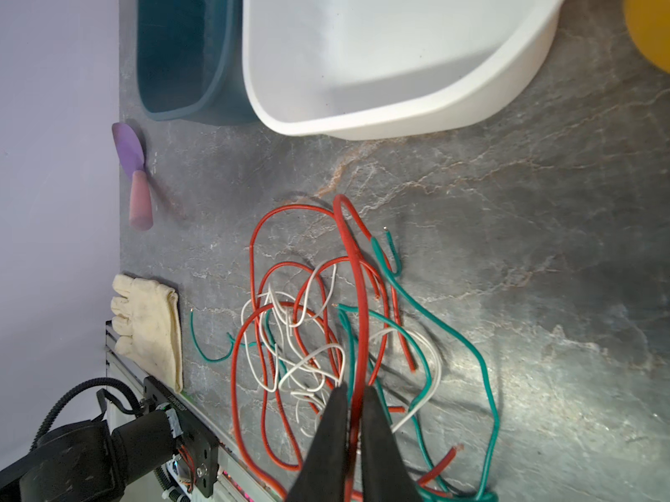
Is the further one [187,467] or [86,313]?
[86,313]

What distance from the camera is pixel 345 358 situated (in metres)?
0.22

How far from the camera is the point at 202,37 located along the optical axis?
30.1 centimetres

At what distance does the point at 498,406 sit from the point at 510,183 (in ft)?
0.37

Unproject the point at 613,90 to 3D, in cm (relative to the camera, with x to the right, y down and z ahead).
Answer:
(12.2, -6.6, 11.3)

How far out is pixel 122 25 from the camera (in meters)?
0.49

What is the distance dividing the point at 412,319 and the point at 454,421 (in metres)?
0.06

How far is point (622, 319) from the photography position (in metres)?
0.12

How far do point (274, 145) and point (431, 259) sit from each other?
170 mm

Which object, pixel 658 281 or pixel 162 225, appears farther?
pixel 162 225

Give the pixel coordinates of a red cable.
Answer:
(362, 313)

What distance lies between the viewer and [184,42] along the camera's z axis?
29.2cm

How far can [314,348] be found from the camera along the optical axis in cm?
23.7

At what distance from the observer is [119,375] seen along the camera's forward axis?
22.37 inches

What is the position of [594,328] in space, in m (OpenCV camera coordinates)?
(0.119, 0.033, 0.123)

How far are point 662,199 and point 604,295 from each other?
4.3 cm

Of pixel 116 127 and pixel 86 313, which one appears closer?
pixel 116 127

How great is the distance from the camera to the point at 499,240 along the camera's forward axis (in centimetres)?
14.5
